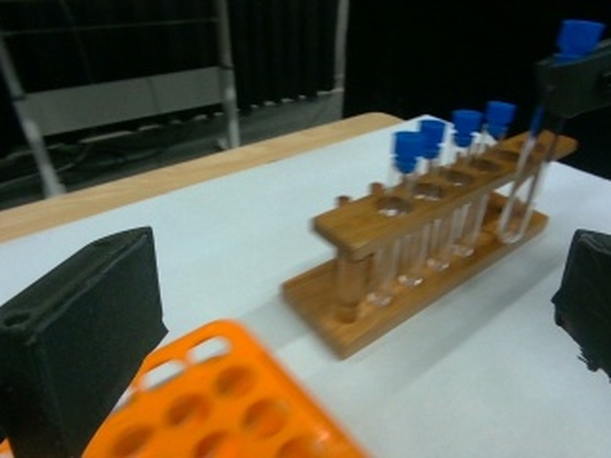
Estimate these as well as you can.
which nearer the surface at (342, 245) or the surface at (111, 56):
The surface at (342, 245).
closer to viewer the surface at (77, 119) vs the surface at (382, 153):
The surface at (382, 153).
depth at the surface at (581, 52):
186 millimetres.
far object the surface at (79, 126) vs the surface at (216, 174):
The surface at (79, 126).
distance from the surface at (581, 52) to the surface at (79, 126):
1753 millimetres.
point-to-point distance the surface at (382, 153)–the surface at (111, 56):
1718 millimetres.
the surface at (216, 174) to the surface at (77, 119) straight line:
1365 millimetres.
